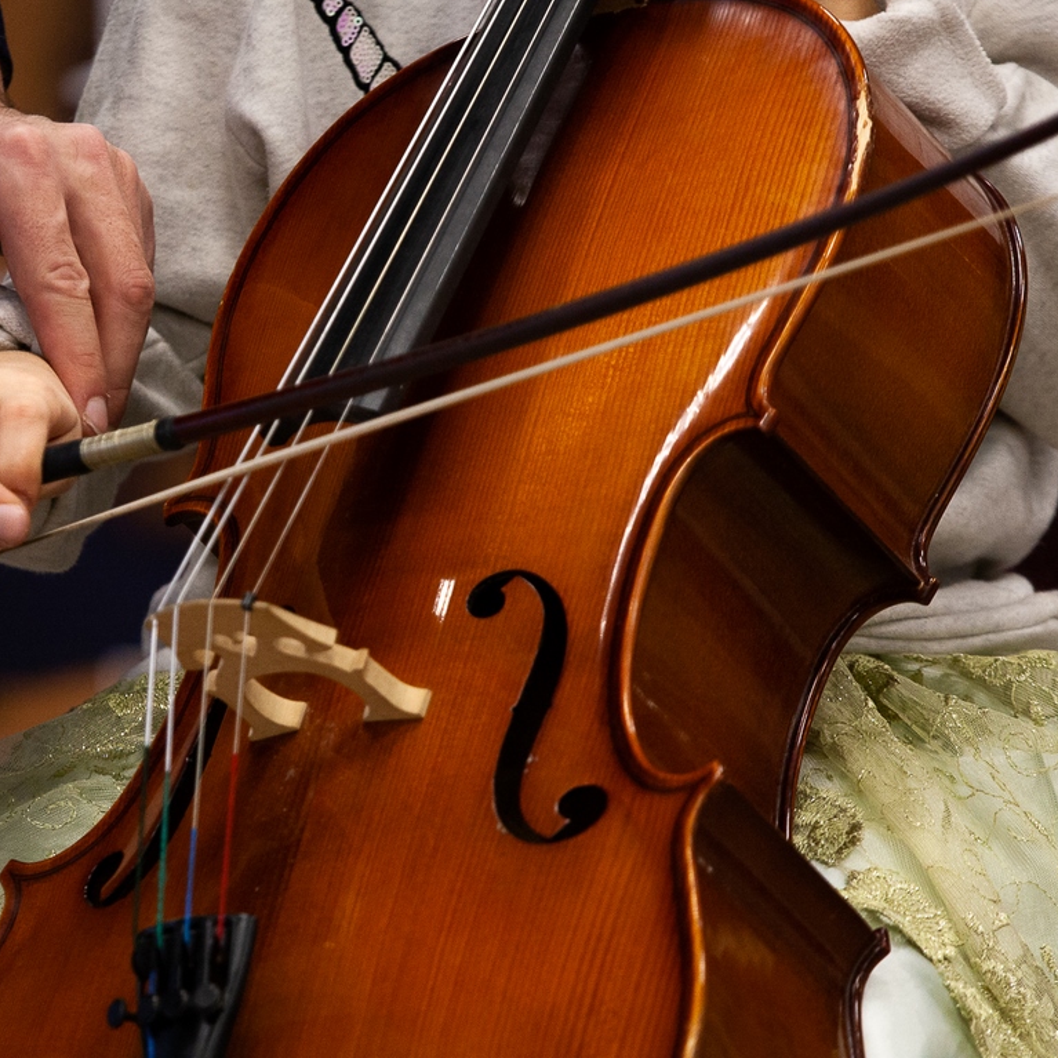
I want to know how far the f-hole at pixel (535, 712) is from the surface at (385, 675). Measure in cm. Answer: 5.4
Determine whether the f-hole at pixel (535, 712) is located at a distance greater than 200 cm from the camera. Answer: no
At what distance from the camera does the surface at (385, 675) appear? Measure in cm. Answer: 71.6
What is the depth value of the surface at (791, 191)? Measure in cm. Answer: 80.5
